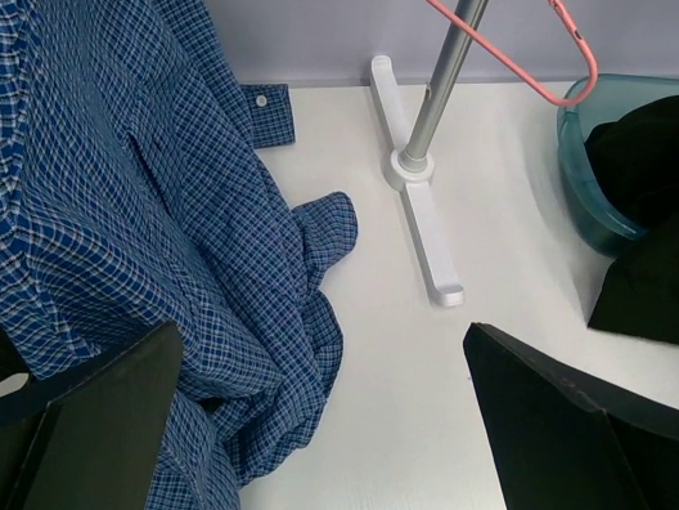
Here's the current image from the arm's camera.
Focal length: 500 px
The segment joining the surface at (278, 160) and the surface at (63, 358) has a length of four hundred seventy-three millimetres.
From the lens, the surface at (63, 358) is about one hundred seventy-five millimetres away.
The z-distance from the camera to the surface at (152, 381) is one hundred twenty-three millimetres.
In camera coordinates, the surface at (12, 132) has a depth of one hundred fifty-three millimetres.
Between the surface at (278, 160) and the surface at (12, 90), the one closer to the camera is the surface at (12, 90).
